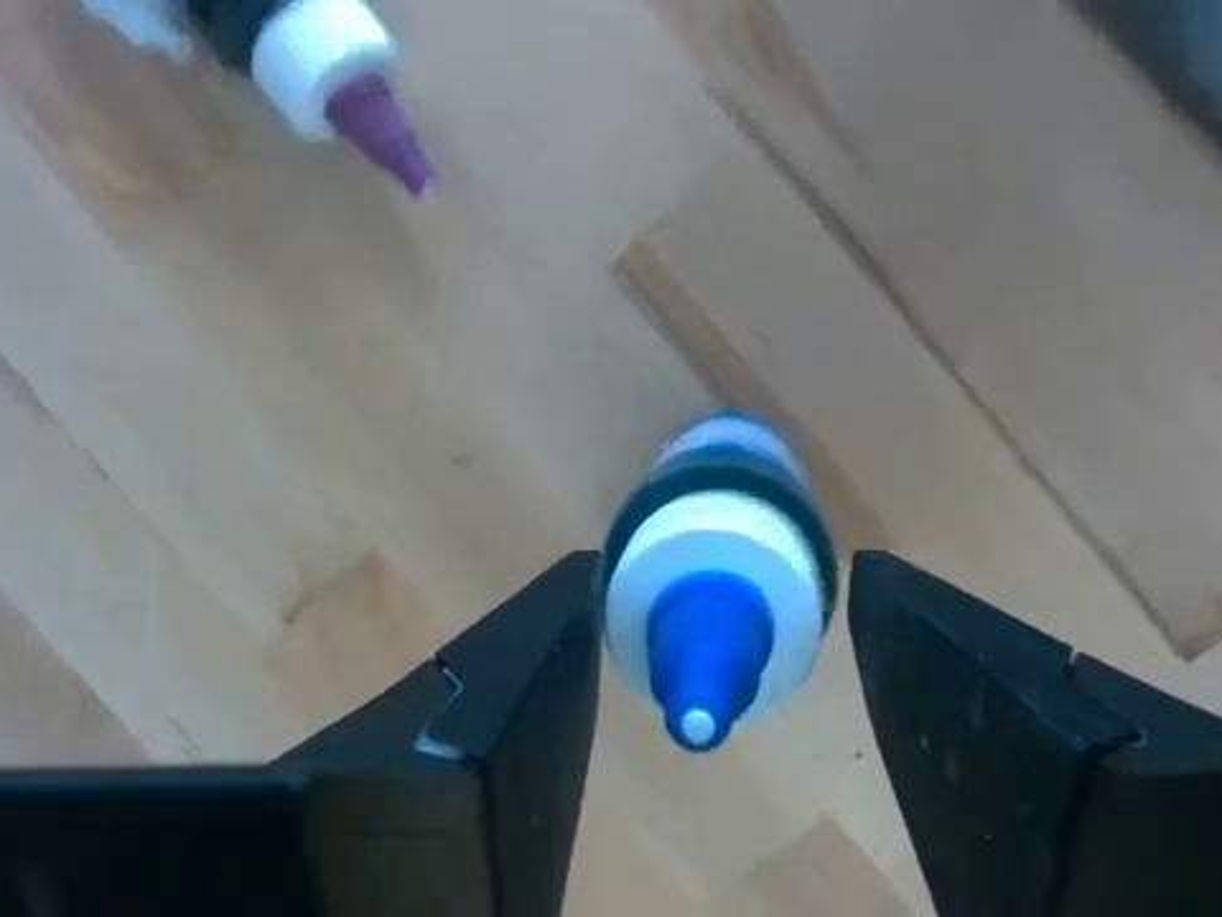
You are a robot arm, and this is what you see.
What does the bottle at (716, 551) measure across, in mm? 33 mm
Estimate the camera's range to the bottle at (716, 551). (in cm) 9.7 cm
